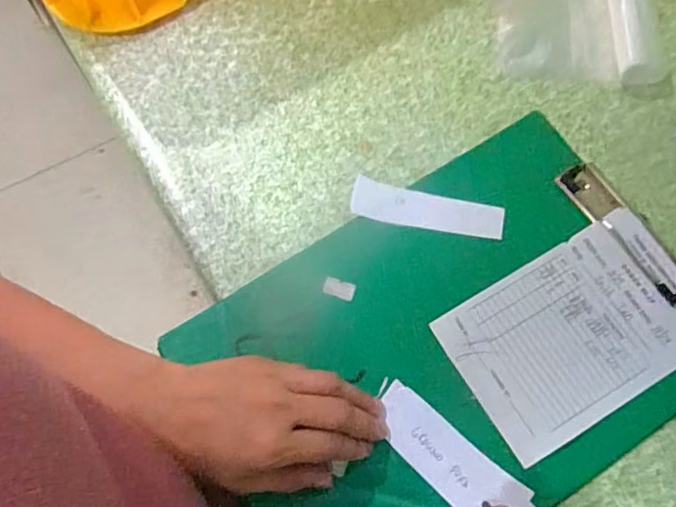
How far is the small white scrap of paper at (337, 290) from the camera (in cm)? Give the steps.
Endpoints: (323, 283), (354, 294)
Real span ≈ 2.3 cm
Span in the image = √((354 − 323)² + (294 − 283)²) = 33 px
Focal length ≈ 590 px
Depth = focal length × real span ÷ span in the image = 590 × 2.3 ÷ 33 = 41.1 cm
